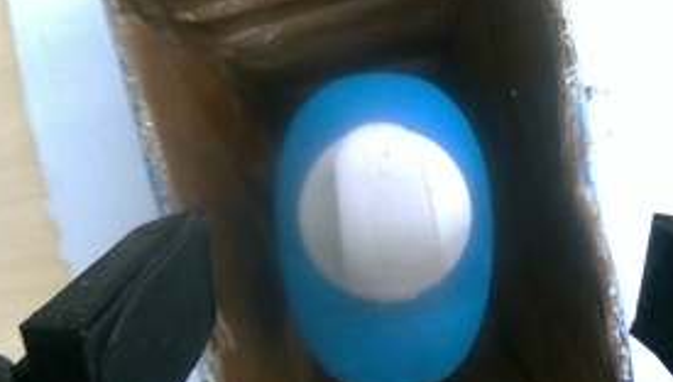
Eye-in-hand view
what is distance of the box walls at pixel (539, 153) to the camera
In cm, please.

14.3 cm

what is distance of the blue bottle at pixel (385, 238) to the camera
In cm, please.

9.3 cm

what is distance of the spot at (551, 182) to the camera
In cm, please.

13.7 cm

what is distance of the spot at (615, 162) to the camera
In cm, please.

28.1 cm

what is distance of the spot at (329, 231) to the camera
In cm, please.

9.6 cm

what is distance of the spot at (165, 295) to the camera
In cm, please.

8.2 cm

Need depth of the spot at (620, 84) from the camera. In cm, please.

28.0 cm

